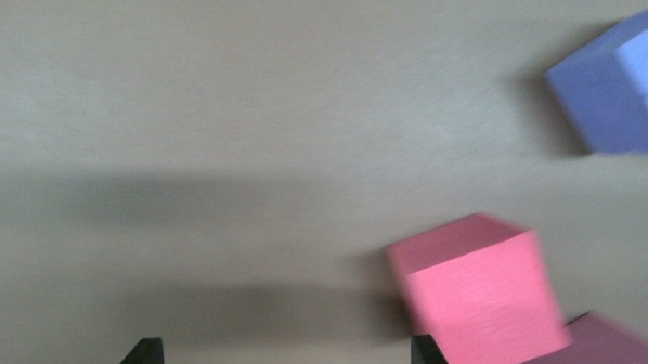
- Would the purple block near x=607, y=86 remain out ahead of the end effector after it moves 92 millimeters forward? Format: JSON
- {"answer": false}
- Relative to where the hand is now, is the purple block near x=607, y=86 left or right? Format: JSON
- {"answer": "right"}
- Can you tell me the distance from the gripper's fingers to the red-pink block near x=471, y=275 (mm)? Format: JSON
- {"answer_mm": 96}
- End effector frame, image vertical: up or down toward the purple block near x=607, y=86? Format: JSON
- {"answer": "up"}
